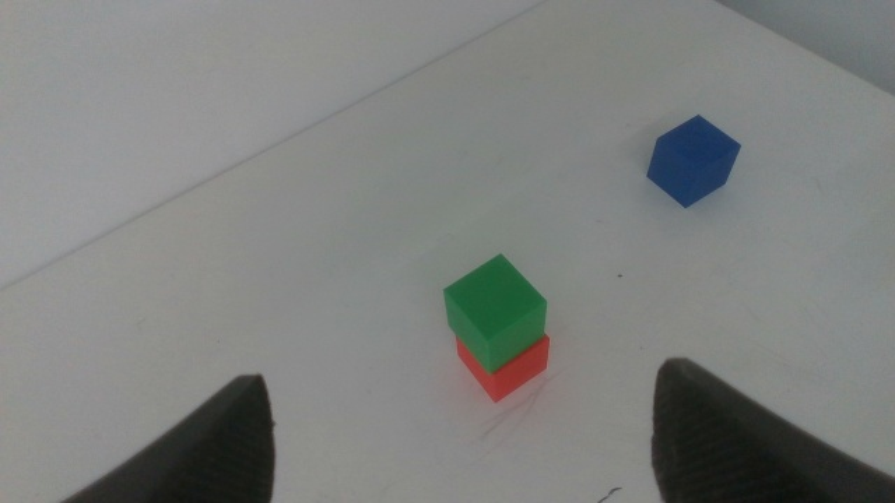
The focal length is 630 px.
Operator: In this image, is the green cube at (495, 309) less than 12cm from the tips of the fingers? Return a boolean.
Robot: false
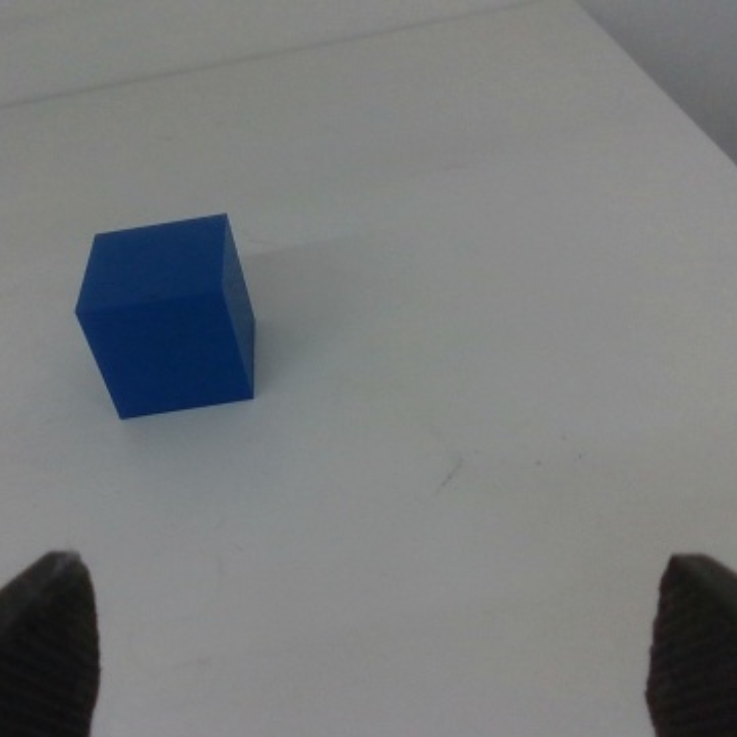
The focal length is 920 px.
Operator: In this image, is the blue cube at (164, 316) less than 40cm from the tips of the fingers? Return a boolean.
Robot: true
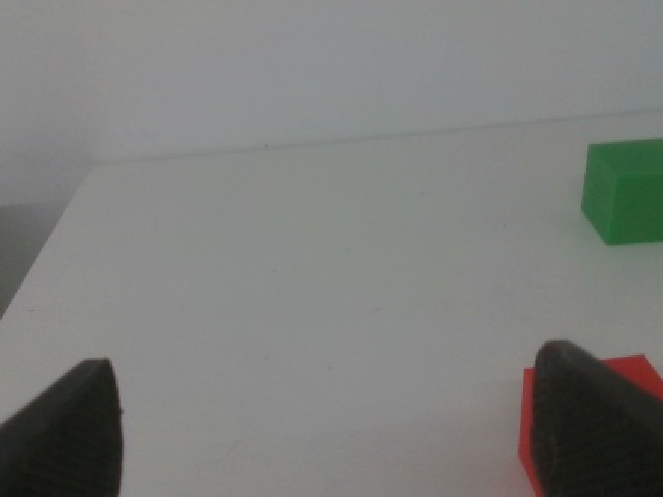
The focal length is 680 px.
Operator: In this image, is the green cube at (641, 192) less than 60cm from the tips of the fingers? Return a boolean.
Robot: true
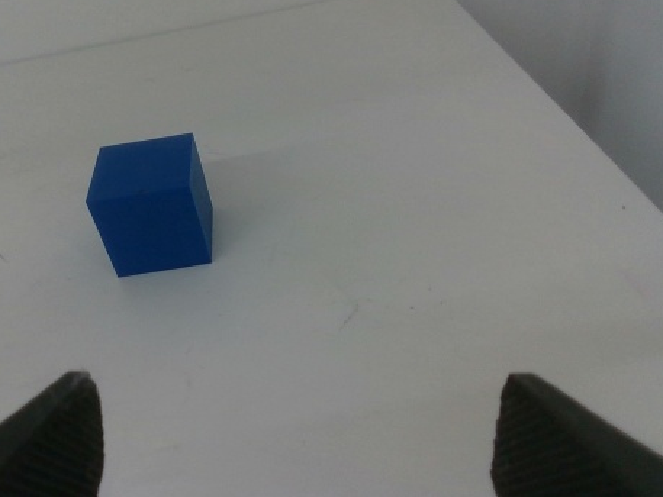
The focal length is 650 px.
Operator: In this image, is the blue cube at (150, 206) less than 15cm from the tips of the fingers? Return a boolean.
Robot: false
